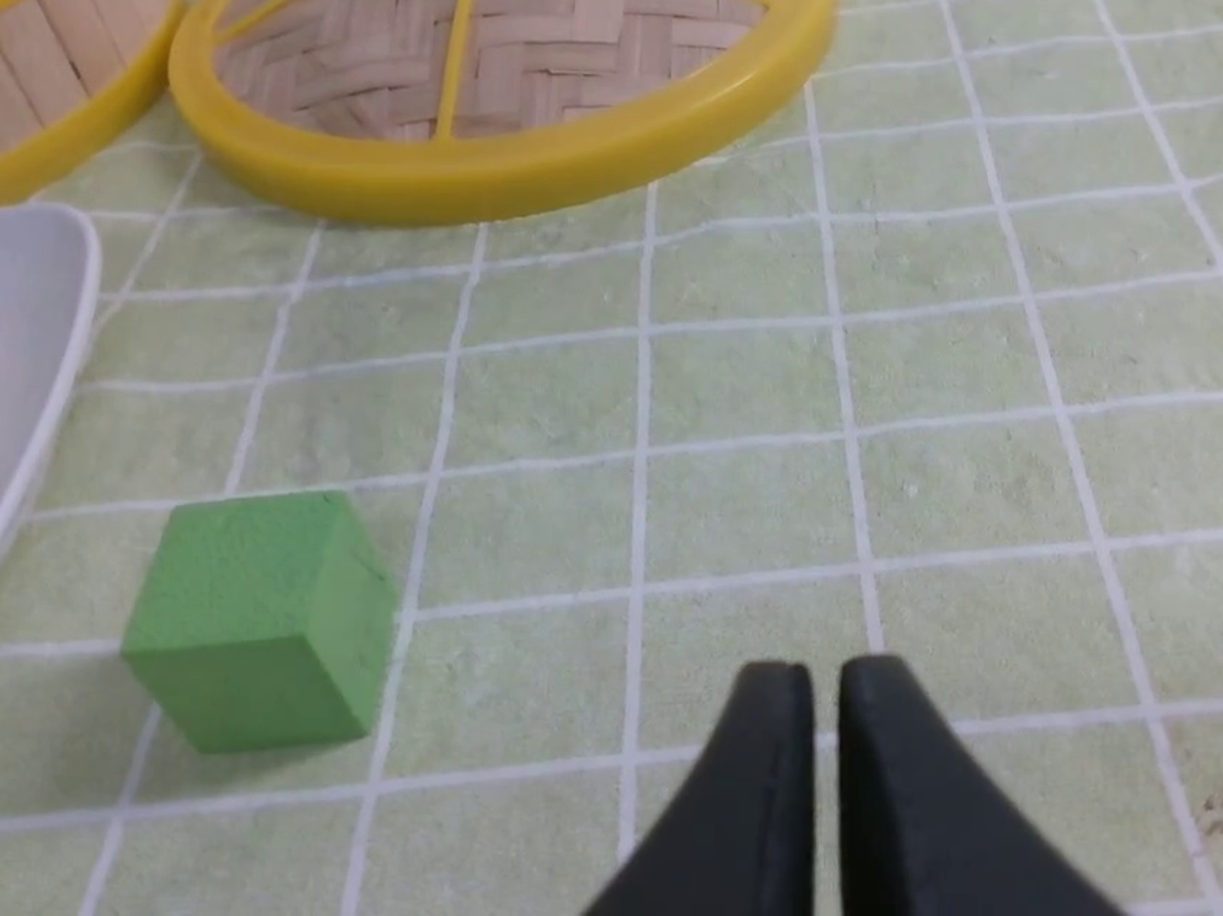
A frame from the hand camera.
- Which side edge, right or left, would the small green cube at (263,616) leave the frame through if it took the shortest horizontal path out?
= left
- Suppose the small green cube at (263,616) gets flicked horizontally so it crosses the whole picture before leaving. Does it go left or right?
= right
